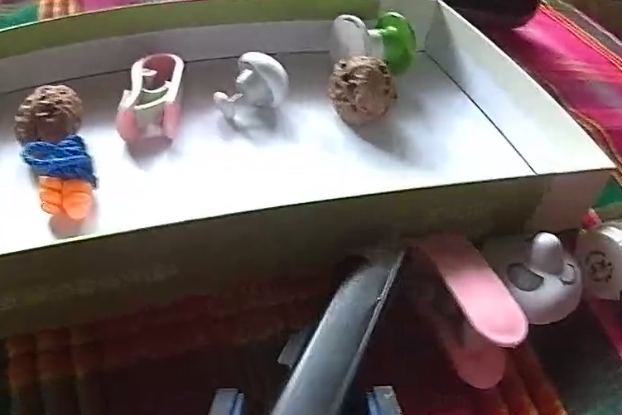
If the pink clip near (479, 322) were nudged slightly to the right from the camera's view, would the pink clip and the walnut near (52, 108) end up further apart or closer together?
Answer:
Further apart
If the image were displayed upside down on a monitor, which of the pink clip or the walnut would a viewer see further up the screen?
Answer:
The pink clip
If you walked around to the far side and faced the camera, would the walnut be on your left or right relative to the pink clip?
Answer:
Right
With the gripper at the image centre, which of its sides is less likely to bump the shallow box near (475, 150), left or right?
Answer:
Left
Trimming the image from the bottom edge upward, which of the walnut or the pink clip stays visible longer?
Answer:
The walnut
